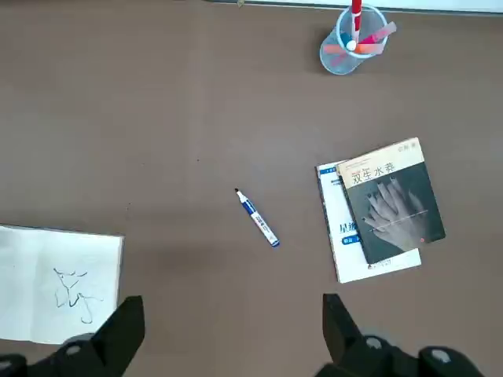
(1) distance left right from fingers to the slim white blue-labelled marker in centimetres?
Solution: 2.1 cm to the right
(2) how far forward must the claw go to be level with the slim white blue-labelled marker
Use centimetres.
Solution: 42.7 cm
